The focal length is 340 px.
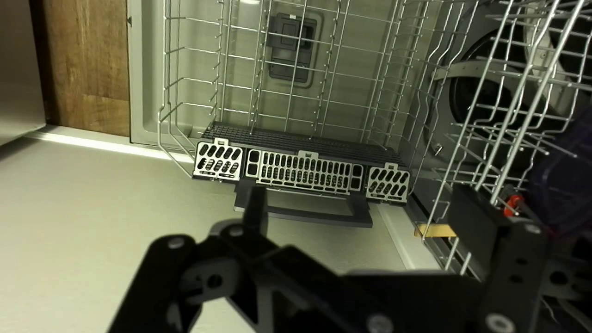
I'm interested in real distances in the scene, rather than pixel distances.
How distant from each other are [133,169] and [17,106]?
346mm

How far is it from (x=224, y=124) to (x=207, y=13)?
0.827 ft

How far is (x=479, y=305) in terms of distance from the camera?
7.8 cm

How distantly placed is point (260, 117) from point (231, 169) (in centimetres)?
22.6

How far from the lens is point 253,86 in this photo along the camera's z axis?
81.9 centimetres

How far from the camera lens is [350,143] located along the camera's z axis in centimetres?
83.7

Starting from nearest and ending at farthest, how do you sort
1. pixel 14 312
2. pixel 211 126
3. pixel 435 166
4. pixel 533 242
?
pixel 533 242 < pixel 14 312 < pixel 211 126 < pixel 435 166

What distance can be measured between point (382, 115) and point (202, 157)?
1.543ft

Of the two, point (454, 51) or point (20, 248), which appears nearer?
point (20, 248)

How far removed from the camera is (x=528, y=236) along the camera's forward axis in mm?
114

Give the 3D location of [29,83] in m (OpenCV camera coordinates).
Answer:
(-0.744, -0.231, 0.941)

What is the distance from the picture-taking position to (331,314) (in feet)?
0.238

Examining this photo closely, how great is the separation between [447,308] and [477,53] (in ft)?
2.936

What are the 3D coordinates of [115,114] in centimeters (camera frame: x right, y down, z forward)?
(-56.1, -16.3, 104.1)

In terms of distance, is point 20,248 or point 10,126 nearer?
point 20,248

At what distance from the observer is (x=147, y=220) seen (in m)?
0.734

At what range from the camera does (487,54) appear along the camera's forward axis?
0.823 meters

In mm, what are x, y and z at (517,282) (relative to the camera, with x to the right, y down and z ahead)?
(55, 29, 85)

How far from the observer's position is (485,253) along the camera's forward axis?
13.3 centimetres

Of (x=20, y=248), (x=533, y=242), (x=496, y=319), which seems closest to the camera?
(x=496, y=319)

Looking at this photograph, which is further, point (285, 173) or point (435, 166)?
point (435, 166)

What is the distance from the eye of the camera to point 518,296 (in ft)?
0.257

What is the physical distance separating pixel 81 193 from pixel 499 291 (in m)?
0.889
